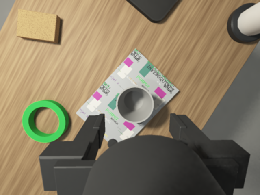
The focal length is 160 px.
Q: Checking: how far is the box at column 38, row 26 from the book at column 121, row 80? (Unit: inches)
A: 9.0
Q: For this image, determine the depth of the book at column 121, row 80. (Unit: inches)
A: 16.1
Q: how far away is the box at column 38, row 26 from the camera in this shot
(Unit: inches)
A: 15.1
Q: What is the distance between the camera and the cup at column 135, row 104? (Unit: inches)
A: 16.2
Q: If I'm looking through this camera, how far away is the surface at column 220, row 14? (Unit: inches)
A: 16.0
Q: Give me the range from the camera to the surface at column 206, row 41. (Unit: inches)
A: 16.3
